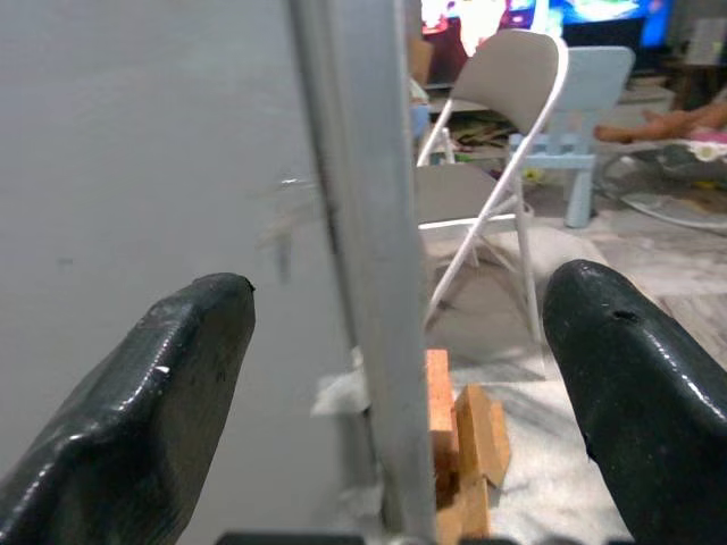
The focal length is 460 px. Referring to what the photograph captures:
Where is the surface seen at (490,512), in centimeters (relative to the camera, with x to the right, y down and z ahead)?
(23.7, 45.8, 88.2)

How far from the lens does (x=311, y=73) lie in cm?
19.0

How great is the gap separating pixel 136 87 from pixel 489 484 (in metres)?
0.900

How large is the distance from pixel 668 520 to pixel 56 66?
0.237 metres

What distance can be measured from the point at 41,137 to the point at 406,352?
0.707 feet

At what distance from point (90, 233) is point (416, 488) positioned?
0.298 metres

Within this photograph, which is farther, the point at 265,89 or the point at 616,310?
the point at 265,89

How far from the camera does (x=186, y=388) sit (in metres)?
0.068

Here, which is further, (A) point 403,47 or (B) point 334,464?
(B) point 334,464

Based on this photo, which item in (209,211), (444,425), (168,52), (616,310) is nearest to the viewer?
(616,310)

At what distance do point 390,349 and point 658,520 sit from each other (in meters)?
0.215

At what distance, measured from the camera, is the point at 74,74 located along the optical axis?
0.187 meters

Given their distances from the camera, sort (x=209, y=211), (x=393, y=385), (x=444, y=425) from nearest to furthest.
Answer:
(x=209, y=211) < (x=393, y=385) < (x=444, y=425)

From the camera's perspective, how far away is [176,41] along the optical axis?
7.09 inches

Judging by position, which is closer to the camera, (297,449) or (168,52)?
(168,52)

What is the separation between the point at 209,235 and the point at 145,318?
6.51 inches

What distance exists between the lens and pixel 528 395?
1111 mm

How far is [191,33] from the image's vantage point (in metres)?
0.178

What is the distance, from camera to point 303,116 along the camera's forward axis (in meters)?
0.200

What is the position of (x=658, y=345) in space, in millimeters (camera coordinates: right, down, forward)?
(43, 11, 68)

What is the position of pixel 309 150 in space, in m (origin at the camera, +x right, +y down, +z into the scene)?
(-0.025, -0.055, 0.208)

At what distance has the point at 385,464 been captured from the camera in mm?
349

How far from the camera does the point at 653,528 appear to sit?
0.067m
